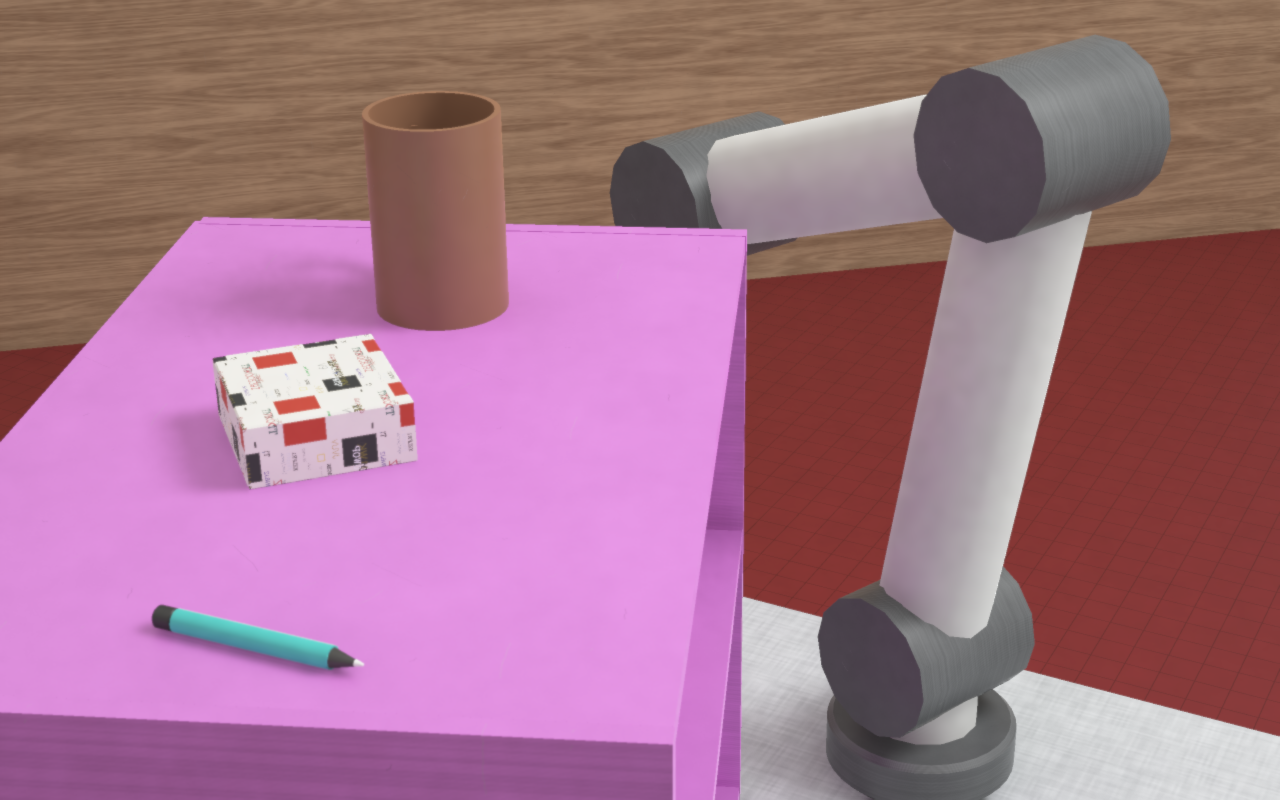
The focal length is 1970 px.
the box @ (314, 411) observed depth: 843 mm
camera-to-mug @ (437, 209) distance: 968 mm
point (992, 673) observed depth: 1265 mm
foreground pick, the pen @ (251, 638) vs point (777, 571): the pen @ (251, 638)
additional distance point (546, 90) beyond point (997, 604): 2754 mm
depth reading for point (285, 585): 769 mm
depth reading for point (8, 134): 3815 mm
